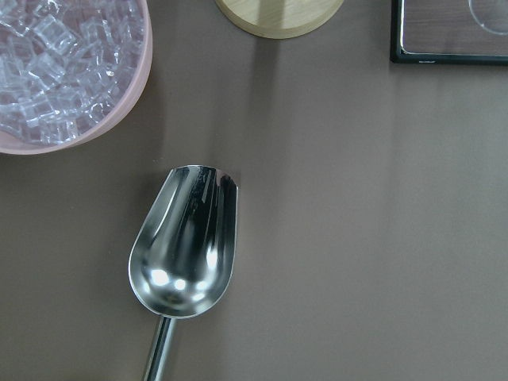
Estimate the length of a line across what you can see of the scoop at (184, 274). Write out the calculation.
Physical span ≈ 9.7 cm
Edges: (129, 268), (229, 280)
Span in the image = √((229 − 129)² + (280 − 268)²) = 101 px
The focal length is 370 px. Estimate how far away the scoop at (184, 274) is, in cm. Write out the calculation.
Depth = focal length × physical span ÷ span in the image = 370 × 9.7 ÷ 101 = 35.5 cm
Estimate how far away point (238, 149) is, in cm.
38.8
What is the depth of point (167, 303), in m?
0.348
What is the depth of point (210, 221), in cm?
36.8
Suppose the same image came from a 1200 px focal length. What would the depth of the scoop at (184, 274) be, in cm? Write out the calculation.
Depth = focal length × physical span ÷ span in the image = 1200 × 9.7 ÷ 101 = 115.2 cm
